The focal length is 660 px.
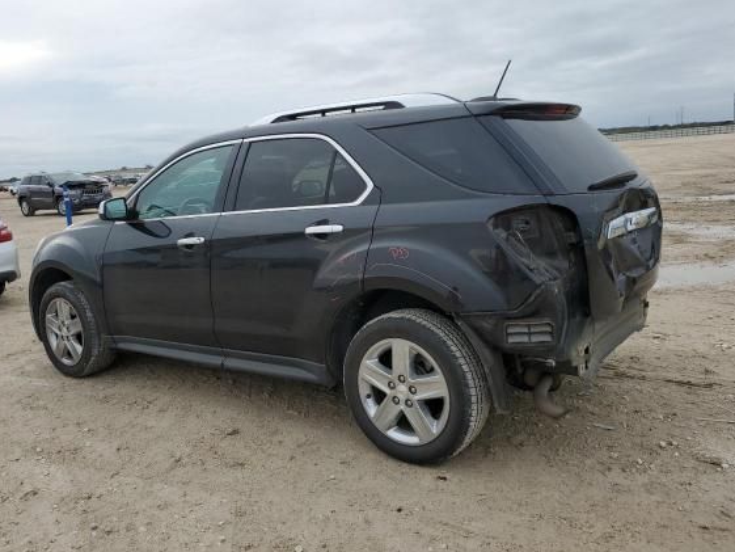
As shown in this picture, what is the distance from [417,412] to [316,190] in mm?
1329

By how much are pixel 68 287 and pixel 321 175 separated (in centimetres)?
245

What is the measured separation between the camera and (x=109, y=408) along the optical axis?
4.42 m

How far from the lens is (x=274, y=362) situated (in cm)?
387

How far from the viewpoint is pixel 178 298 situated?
167 inches

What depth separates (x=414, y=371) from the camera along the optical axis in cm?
333

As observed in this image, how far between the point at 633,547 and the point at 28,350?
5.27 m

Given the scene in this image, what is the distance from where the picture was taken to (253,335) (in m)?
3.91

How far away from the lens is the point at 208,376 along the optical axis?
4.91 m

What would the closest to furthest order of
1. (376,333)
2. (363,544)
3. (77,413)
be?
(363,544), (376,333), (77,413)

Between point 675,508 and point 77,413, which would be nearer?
point 675,508

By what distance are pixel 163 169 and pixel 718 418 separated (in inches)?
149

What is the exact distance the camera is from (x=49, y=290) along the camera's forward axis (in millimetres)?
5046

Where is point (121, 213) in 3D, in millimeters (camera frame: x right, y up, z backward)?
(-1694, 433, -4510)

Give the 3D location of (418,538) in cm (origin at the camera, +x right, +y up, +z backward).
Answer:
(22, -112, -281)

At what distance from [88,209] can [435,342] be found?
23.6m

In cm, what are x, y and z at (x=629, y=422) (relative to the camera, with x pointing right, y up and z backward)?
(150, -84, -377)

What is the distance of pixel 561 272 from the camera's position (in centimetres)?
302

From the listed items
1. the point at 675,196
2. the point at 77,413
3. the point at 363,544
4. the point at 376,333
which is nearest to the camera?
the point at 363,544

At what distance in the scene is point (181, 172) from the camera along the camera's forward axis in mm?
4414

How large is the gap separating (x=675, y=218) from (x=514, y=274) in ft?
35.7

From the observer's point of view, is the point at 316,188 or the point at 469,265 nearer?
the point at 469,265

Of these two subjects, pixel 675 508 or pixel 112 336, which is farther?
pixel 112 336
